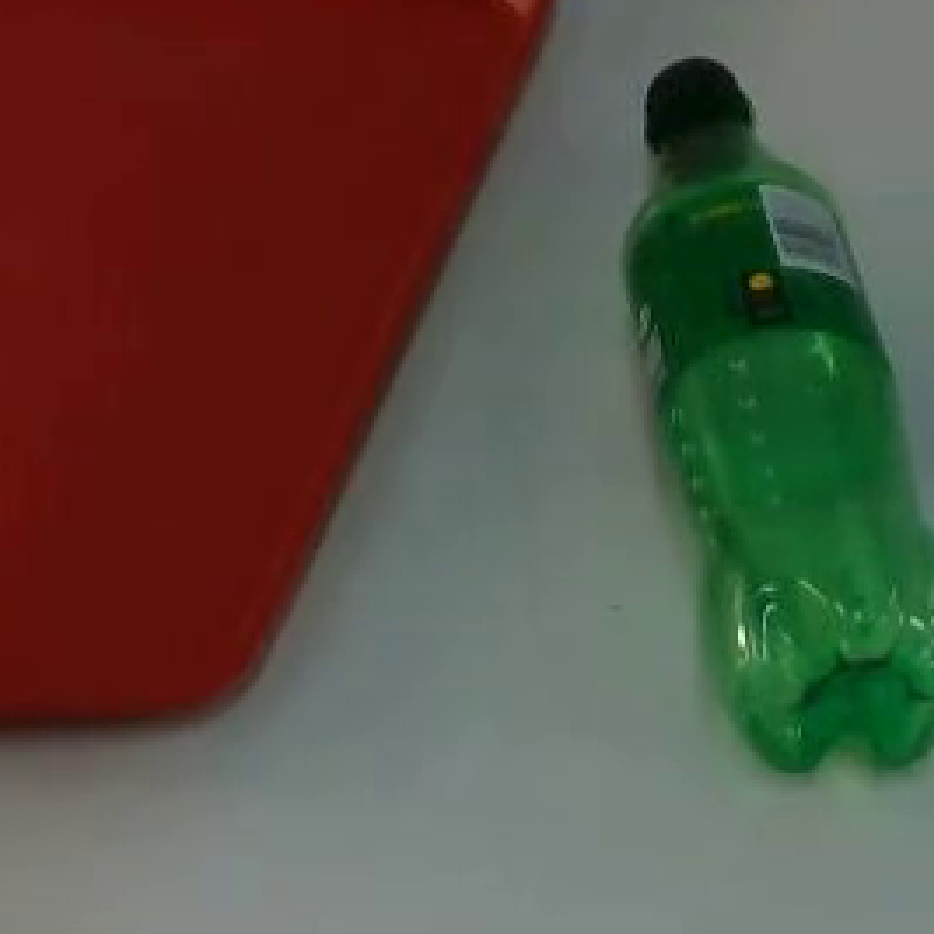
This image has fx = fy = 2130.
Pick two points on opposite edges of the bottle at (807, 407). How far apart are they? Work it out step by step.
Physical span ≈ 5.6 cm
Edge pixels: (674, 453), (892, 379)
Span in pixels = √((892 - 674)² + (453 - 379)²) = 230 px
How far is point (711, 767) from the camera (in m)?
0.497
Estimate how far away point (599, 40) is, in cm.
69.0
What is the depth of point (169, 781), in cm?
50.0
